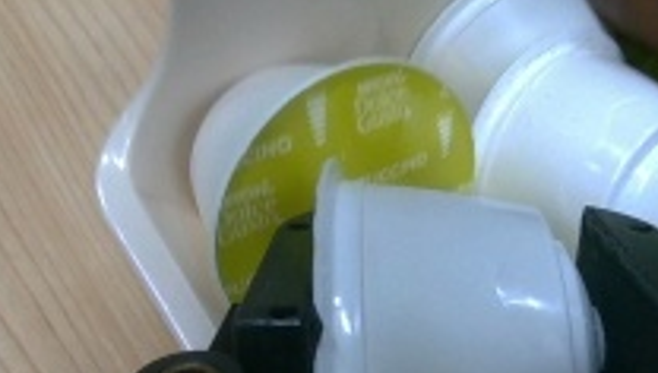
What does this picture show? A black gripper holds a white capsule above a white container with more white capsules, one showing a green printed lid, on a light wooden surface.
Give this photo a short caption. Gripper picking up a white drink capsule
How far away from the viewer does point (419, 339) sit? Tell me briefly. Its depth is about 0.073 m.
how far apart the white coffee capsule near (444, 346) and point (99, 14)
Tell me briefly. I'd say 0.162 m.
How long would a straight line from point (115, 105) to point (14, 128) be? Tell me briefly. Somewhere around 0.024 m.
From the camera's point of view, is the white coffee capsule near (444, 346) more than 0.05 m away? (yes/no) Yes.
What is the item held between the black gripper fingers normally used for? Making a hot drink in a capsule machine
